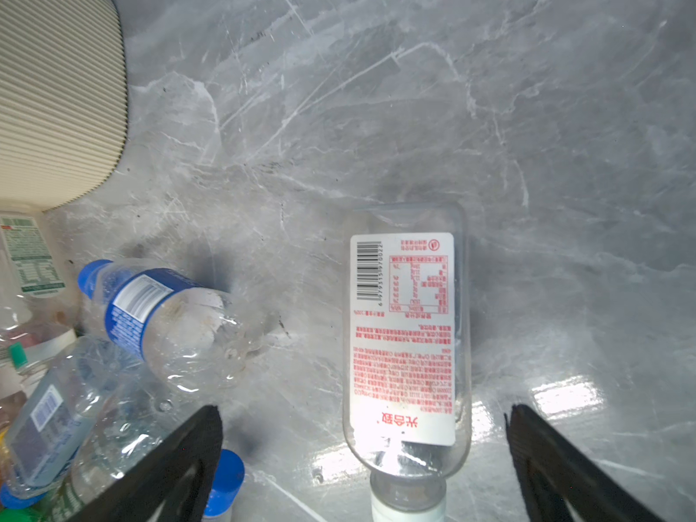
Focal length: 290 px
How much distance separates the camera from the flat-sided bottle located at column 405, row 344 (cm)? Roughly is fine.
Approximately 14 centimetres.
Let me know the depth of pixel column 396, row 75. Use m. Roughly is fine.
Its depth is about 0.19 metres.
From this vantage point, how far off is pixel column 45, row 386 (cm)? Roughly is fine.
I'd estimate 22 centimetres.
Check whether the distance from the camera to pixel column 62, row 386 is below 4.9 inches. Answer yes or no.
no
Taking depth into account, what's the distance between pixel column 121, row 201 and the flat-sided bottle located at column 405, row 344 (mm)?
Around 294 millimetres.
